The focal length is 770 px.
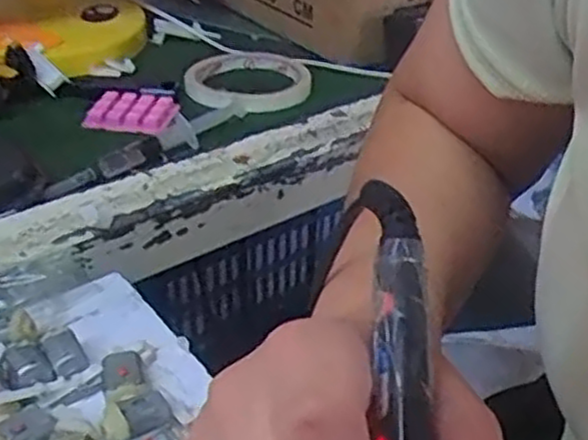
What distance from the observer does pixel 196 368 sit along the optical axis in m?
0.370

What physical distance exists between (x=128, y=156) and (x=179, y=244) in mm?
77

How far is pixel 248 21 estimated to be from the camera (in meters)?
0.718

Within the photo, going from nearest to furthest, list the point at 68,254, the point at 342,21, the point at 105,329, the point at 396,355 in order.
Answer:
the point at 396,355, the point at 105,329, the point at 68,254, the point at 342,21

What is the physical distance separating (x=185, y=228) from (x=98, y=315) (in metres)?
0.094

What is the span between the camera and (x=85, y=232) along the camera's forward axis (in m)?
0.436

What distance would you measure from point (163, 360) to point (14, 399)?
69mm

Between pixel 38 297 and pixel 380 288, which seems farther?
pixel 38 297

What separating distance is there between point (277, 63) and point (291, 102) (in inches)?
2.39

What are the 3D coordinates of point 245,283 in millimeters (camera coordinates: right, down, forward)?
(-64, 86, 1040)

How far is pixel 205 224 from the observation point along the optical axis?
486 mm

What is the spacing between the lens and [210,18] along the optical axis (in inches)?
29.18

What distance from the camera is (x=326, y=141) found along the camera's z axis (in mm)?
531

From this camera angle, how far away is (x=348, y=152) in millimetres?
538

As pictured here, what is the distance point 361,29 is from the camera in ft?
2.117

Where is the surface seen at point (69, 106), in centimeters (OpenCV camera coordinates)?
(-16.8, -8.5, 58.8)

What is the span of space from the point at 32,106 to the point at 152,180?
17.1 centimetres

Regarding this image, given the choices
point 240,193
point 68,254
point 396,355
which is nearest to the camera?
point 396,355

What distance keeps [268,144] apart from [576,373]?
0.309 metres

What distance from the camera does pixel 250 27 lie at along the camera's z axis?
0.716m

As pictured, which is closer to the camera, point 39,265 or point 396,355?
point 396,355

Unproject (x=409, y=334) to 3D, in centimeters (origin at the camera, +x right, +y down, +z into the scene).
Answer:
(3.1, 3.0, 20.3)
